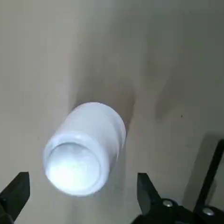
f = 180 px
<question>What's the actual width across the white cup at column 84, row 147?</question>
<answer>5.3 centimetres</answer>
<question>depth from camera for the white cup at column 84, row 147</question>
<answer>Roughly 13.5 centimetres.</answer>
